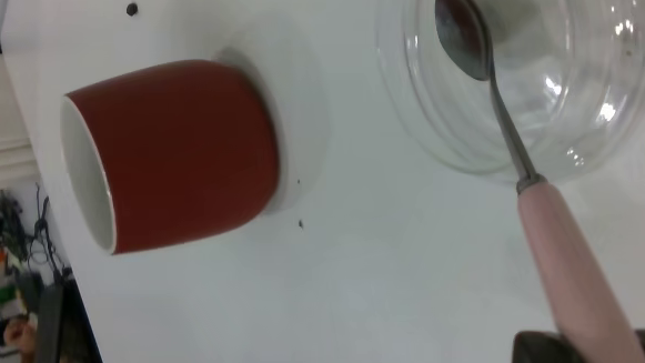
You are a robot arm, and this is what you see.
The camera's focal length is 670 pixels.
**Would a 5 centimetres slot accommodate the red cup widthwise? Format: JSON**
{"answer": false}

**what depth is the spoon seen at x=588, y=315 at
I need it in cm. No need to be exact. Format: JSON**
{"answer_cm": 11}

